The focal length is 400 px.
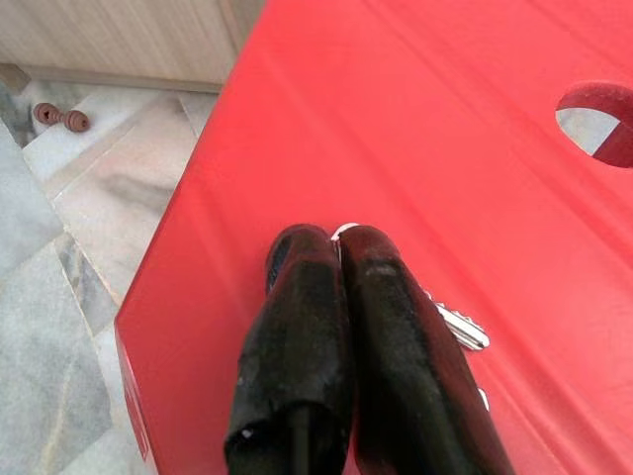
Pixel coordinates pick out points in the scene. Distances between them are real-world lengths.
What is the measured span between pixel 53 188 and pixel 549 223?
2.607 feet

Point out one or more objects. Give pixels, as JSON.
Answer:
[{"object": "key", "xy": [457, 328]}]

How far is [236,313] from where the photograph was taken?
0.367 ft

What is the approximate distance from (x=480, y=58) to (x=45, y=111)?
84.7cm

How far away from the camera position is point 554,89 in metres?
0.13

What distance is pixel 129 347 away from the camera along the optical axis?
0.11m

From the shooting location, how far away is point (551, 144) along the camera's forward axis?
11.8cm

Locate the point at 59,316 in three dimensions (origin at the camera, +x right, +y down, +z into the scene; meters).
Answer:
(-0.378, 0.123, 0.592)

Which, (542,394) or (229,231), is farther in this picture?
(229,231)

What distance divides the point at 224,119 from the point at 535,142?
99 mm

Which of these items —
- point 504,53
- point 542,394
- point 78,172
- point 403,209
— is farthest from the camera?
point 78,172

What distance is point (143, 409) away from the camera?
0.349 ft

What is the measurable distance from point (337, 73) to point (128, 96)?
2.494 ft

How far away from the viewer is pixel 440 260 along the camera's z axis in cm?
10.7

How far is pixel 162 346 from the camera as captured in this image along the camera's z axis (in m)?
0.11

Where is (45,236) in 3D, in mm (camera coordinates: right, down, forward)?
(-444, 5, 660)

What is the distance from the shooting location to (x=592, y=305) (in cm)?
9.7

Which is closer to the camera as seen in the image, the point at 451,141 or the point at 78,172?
the point at 451,141
